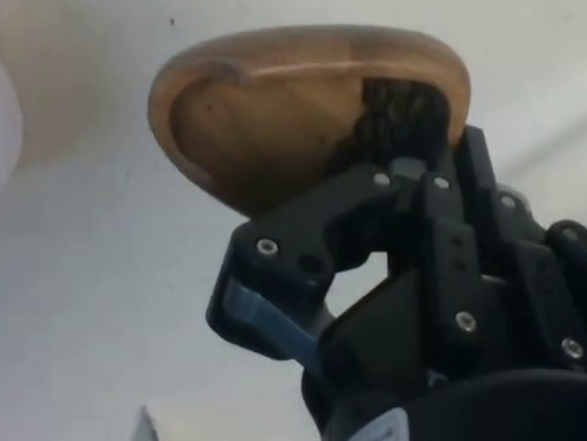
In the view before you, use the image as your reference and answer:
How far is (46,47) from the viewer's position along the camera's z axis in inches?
16.08

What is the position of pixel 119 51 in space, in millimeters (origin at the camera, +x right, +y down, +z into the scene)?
(-87, -85, 417)

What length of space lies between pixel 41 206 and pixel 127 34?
11.7 cm

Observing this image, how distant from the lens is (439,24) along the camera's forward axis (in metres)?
0.444

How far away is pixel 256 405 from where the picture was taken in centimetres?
62.8

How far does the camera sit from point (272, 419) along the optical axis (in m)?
0.644

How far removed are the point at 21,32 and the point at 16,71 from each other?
0.071ft

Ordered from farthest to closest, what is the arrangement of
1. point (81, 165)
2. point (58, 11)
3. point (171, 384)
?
point (171, 384) → point (81, 165) → point (58, 11)

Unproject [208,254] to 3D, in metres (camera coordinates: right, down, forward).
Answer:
(-0.055, 0.022, 0.517)

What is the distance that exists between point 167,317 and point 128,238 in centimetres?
7.6

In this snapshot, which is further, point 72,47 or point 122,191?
point 122,191

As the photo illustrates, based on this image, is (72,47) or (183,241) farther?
(183,241)

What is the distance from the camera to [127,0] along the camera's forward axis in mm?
401

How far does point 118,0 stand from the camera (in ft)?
1.313

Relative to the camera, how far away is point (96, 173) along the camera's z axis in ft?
1.509

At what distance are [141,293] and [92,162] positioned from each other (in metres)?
0.107

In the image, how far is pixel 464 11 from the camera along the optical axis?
0.442 meters

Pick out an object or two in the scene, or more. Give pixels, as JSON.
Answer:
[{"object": "cup", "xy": [280, 110]}]
